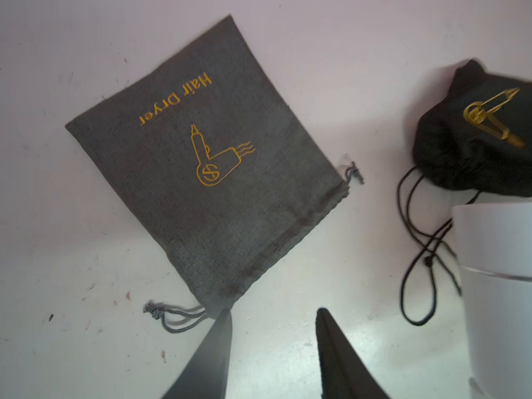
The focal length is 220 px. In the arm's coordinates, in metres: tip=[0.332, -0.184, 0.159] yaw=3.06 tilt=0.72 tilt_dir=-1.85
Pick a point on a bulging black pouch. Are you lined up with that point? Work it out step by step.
Bulging black pouch: pixel (499, 138)
Going straight down, the gripper lands at: (250, 280)
Gap right in the image ~ 0.271 m
Gap up in the image ~ 0.142 m
Image right, in the arm's axes = (cos(yaw), sin(yaw)) = (cos(3.06), sin(3.06)) = (-0.997, 0.082)
Image up, in the arm's axes = (-sin(yaw), cos(yaw)) = (-0.082, -0.997)
Move = gap right * image right + gap up * image up = 0.271 * (-0.997, 0.082) + 0.142 * (-0.082, -0.997) = (-0.282, -0.119) m
New position = tip + move = (0.332, -0.184) + (-0.282, -0.119) = (0.050, -0.303) m
Length of the move = sqrt((-0.282)**2 + (-0.119)**2) = 0.306 m
Lined up (within 0.02 m)? 0.306 >= 0.02, so no
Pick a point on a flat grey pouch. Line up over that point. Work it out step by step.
Flat grey pouch: pixel (209, 165)
Going straight down, the gripper lands at: (250, 280)
Gap right in the image ~ -0.048 m
Gap up in the image ~ 0.114 m
Image right, in the arm's axes = (cos(yaw), sin(yaw)) = (cos(3.06), sin(3.06)) = (-0.997, 0.082)
Image up, in the arm's axes = (-sin(yaw), cos(yaw)) = (-0.082, -0.997)
Move = gap right * image right + gap up * image up = -0.048 * (-0.997, 0.082) + 0.114 * (-0.082, -0.997) = (0.039, -0.118) m
New position = tip + move = (0.332, -0.184) + (0.039, -0.118) = (0.371, -0.302) m
Length of the move = sqrt(0.039**2 + (-0.118)**2) = 0.124 m
Already lined up (within 0.02 m)? 0.124 >= 0.02, so no
